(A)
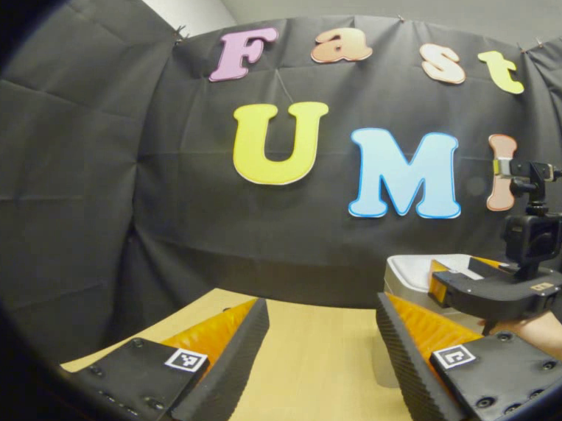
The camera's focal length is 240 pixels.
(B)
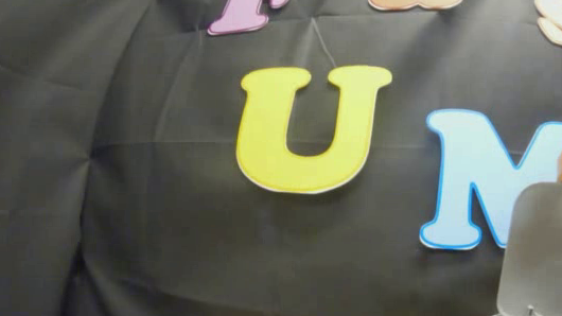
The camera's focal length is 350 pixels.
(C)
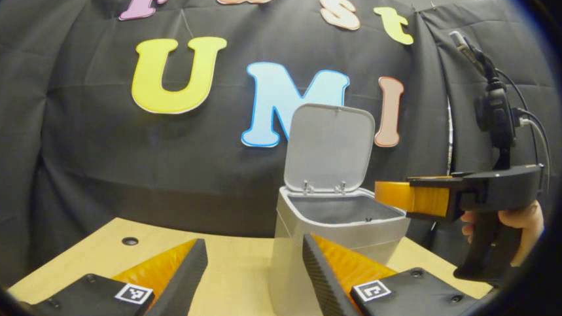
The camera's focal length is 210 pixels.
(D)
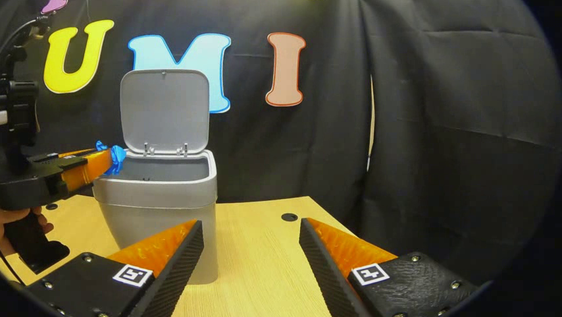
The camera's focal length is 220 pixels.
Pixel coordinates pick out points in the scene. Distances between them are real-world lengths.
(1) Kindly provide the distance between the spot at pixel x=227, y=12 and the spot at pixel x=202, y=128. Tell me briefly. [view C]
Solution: Somewhere around 525 mm.
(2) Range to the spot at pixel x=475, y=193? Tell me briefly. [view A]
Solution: Roughly 600 mm.
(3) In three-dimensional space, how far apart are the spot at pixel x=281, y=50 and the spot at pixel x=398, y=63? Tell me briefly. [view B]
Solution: approx 288 mm
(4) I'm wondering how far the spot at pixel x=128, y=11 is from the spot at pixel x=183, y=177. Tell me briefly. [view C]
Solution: Estimated: 879 mm.
